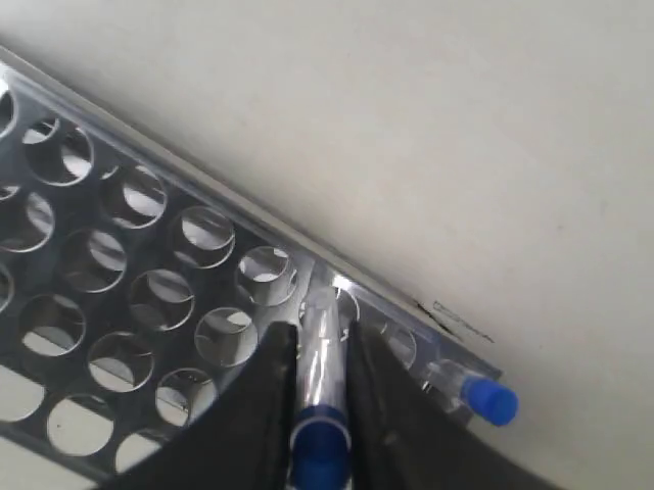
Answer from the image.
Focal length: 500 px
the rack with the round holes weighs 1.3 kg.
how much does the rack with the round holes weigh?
the rack weighs 1.3 kg.
Depth estimate for the spot at pixel (x=507, y=76), please. (Unit: cm)
26.0 cm.
Report the depth value at the spot at pixel (x=284, y=149). (Unit: cm)
25.1 cm.
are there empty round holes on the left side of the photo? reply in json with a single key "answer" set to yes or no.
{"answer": "yes"}
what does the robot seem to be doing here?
it seems to be handling a capped tube over the rack, either putting it in or taking it out.
How far back from the lens is the spot at pixel (x=154, y=207), in cm?
16.8 cm.
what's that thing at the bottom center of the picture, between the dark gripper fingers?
it looks like a clear plastic tube with a blue cap.
How far is the rack @ (x=240, y=227) from where the picture was taken, in cm?
17.2 cm.
